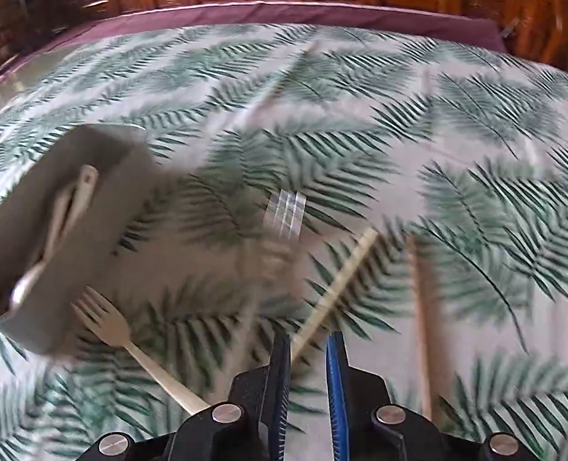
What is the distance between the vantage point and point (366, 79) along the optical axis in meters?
0.429

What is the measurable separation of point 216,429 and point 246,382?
22 mm

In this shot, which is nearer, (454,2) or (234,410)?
(234,410)

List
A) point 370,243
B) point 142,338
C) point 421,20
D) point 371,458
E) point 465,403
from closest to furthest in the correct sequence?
1. point 371,458
2. point 465,403
3. point 142,338
4. point 370,243
5. point 421,20

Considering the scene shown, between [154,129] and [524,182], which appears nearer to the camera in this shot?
[524,182]

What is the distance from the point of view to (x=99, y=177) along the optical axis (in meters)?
0.345

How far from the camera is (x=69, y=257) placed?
0.236m

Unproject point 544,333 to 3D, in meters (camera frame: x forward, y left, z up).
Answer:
(0.200, -0.180, -0.069)

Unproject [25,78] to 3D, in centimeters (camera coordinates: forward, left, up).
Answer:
(68.1, 64.0, 38.4)

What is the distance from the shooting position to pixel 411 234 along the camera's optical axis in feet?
0.873

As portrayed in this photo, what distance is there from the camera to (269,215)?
29.2 cm

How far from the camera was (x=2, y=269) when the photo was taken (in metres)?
0.274

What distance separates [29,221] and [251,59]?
370mm

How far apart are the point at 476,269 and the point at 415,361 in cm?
8.8

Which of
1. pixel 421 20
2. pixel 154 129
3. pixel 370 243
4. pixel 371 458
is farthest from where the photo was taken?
pixel 421 20

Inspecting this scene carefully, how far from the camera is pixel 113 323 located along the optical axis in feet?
0.782

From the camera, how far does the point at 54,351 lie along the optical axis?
0.228 meters

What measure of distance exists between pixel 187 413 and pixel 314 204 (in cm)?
18.5

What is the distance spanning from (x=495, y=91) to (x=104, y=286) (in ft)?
1.643

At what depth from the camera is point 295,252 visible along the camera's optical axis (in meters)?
0.267

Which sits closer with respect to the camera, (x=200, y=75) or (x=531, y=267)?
(x=531, y=267)

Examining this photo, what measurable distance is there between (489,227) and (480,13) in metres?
1.042

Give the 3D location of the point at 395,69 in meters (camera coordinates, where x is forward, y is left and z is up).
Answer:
(0.447, -0.148, 0.221)
